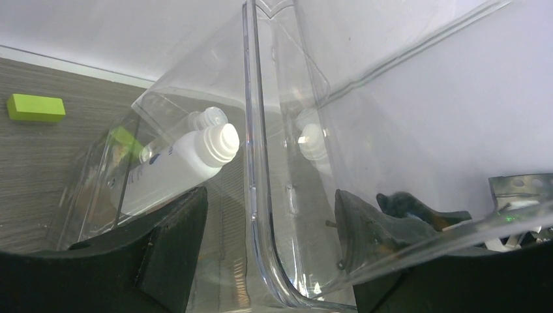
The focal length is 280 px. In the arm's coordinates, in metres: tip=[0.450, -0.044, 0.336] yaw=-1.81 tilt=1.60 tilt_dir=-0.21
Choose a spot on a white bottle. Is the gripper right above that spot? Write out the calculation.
White bottle: pixel (190, 161)
Spot straight below the gripper: (52, 301)
Offset right in the picture ~ -0.003 m
Offset up in the picture ~ 0.070 m
Picture right, in the arm's axes = (cos(yaw), sin(yaw)) = (cos(-1.81), sin(-1.81)) = (-0.237, -0.972)
Picture up, in the arm's axes = (-sin(yaw), cos(yaw)) = (0.972, -0.237)
Move = offset right * picture right + offset up * picture up = -0.003 * (-0.237, -0.972) + 0.070 * (0.972, -0.237) = (0.069, -0.014) m
Target = tip + move = (0.450, -0.044) + (0.069, -0.014) = (0.519, -0.058) m
Distance to move = sqrt(0.069**2 + (-0.014)**2) = 0.070 m
Lined up (within 0.02 m)? 0.070 >= 0.02, so no
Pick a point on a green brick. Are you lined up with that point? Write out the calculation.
Green brick: pixel (29, 107)
Spot straight below the gripper: (52, 301)
Offset right in the picture ~ -0.127 m
Offset up in the picture ~ 0.186 m
Picture right, in the arm's axes = (cos(yaw), sin(yaw)) = (cos(-1.81), sin(-1.81)) = (-0.237, -0.972)
Picture up, in the arm's axes = (-sin(yaw), cos(yaw)) = (0.972, -0.237)
Move = offset right * picture right + offset up * picture up = -0.127 * (-0.237, -0.972) + 0.186 * (0.972, -0.237) = (0.211, 0.079) m
Target = tip + move = (0.450, -0.044) + (0.211, 0.079) = (0.661, 0.035) m
Distance to move = sqrt(0.211**2 + 0.079**2) = 0.225 m
Lined up (within 0.02 m)? 0.225 >= 0.02, so no
